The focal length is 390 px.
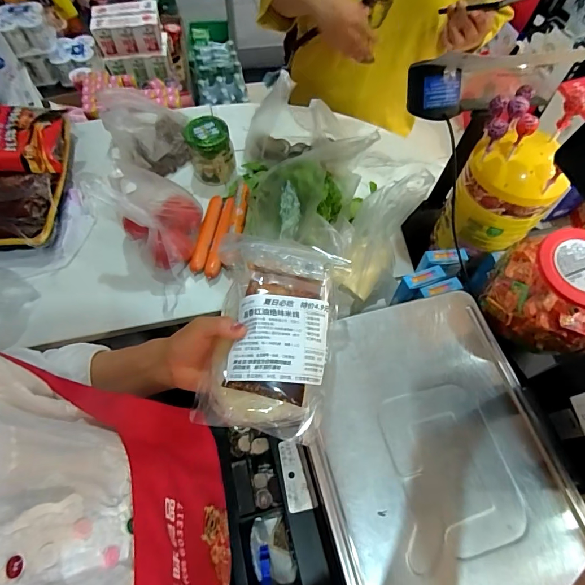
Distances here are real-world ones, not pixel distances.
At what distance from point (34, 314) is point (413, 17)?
93.3cm

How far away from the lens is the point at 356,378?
0.452 meters

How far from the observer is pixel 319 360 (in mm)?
361

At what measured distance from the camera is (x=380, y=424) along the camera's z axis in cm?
42.9

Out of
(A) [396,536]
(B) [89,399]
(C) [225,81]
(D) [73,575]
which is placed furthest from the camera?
(C) [225,81]

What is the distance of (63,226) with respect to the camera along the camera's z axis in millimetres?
753

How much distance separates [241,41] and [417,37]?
1.589 metres

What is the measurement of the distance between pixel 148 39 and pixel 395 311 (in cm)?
127.0

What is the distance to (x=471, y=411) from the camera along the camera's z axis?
44.0 centimetres

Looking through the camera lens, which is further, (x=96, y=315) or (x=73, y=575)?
(x=96, y=315)

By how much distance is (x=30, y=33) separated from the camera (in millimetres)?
1096

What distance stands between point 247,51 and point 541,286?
2178 mm

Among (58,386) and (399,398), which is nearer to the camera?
(58,386)

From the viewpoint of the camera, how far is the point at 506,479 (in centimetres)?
40.9

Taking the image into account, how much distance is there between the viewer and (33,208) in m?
0.693

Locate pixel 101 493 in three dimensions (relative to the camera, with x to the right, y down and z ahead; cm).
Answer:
(-13.4, 14.1, 27.2)

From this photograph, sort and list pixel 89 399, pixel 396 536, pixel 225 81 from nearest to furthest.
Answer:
pixel 89 399
pixel 396 536
pixel 225 81

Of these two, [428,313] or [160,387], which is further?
[428,313]

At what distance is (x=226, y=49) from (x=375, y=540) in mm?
1658

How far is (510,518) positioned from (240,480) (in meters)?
0.306

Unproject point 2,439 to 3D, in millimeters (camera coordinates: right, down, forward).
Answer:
(-180, 91, 241)

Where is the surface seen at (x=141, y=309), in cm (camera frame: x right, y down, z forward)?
(-27.3, 3.0, 70.4)

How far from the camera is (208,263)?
2.356 feet
